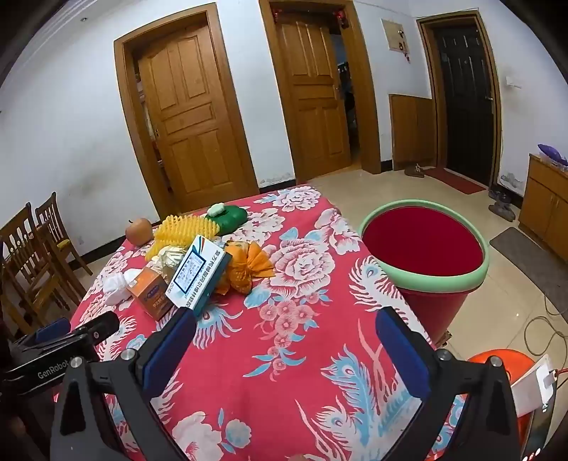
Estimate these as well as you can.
Looking through the camera, point <384, 196> is about 1.665 m away.
The distance of point <202, 259> from point <384, 196> is about 1.758 m.
Between point <276, 356> and point <288, 176>, the one more in the foreground is point <276, 356>.
When point <307, 281> and point <328, 87> are compared by camera distance, the farther is point <328, 87>.
In camera coordinates, point <202, 259> has a depth of 0.238 m.
